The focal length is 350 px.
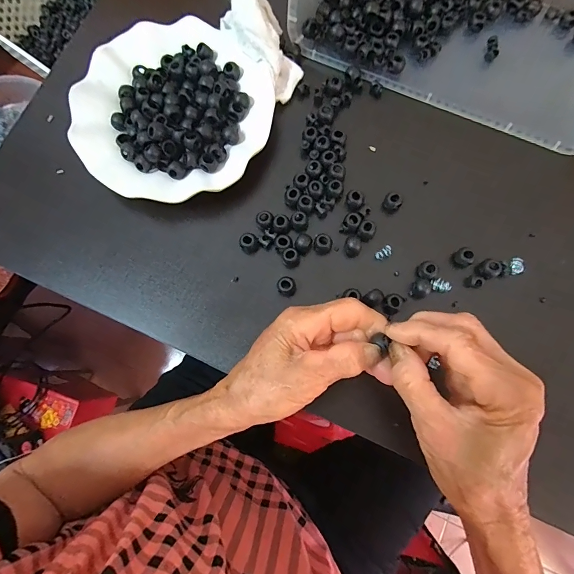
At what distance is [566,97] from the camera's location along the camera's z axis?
313mm

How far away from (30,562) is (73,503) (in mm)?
66

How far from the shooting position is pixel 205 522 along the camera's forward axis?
0.277m

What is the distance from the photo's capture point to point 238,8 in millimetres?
300

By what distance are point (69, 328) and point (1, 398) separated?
2.049ft

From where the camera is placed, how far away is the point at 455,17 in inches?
13.16

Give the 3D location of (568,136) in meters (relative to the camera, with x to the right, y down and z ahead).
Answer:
(0.246, -0.132, 0.305)

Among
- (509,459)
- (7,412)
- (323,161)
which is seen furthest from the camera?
(7,412)

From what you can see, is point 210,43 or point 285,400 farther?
point 210,43

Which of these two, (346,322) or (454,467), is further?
(346,322)

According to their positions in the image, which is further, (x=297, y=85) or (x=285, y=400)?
(x=297, y=85)

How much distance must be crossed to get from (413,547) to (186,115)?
0.751 metres

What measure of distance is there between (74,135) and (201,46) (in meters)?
0.141

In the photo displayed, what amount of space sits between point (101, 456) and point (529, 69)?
51.1cm

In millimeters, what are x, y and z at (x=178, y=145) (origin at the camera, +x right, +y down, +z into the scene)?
(-94, -122, 301)

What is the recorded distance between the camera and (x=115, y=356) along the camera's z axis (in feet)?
4.659

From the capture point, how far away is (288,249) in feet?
0.963

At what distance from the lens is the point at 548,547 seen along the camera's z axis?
935 mm

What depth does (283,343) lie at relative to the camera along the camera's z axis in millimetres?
230

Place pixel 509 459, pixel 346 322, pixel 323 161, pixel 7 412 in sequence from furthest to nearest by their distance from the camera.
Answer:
pixel 7 412 > pixel 323 161 > pixel 346 322 > pixel 509 459

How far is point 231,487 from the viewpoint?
13.86 inches

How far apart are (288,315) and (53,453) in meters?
0.234

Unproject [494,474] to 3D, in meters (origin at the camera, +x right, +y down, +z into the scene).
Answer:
(0.109, 0.099, 0.183)
